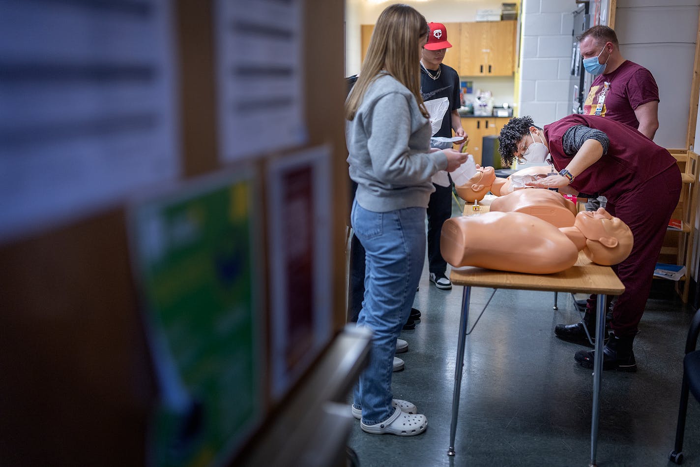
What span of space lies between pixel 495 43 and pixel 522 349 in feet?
21.5

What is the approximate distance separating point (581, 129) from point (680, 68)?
2.05 metres

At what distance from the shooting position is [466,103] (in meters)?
8.77

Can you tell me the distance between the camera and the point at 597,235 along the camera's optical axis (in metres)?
1.92

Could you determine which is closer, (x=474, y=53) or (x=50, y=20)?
(x=50, y=20)

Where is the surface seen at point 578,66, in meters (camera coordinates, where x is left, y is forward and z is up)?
(-2.08, 5.16, 1.52)

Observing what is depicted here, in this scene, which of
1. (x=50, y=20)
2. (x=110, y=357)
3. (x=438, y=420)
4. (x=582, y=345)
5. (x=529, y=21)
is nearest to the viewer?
(x=50, y=20)

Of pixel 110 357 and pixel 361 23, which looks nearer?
pixel 110 357

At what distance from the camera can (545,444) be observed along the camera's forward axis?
6.73ft

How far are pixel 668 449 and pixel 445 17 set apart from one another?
25.8 ft

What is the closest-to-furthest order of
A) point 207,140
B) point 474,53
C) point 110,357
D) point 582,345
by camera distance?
point 110,357
point 207,140
point 582,345
point 474,53

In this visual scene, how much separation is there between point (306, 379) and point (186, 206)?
1.08ft

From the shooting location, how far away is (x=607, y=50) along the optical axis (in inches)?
122

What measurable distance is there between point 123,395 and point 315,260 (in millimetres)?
336

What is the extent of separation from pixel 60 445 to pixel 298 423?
0.28 meters

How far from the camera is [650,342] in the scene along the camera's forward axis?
114 inches

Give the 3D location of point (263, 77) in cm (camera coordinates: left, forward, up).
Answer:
(9, 57, 16)

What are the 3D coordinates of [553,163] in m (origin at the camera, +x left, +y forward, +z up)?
(-0.94, 2.63, 0.33)

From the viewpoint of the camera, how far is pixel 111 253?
40 centimetres

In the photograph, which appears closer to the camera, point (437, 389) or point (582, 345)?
point (437, 389)

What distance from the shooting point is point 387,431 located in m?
2.11

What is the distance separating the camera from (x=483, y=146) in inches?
295

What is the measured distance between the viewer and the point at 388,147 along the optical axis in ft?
5.40
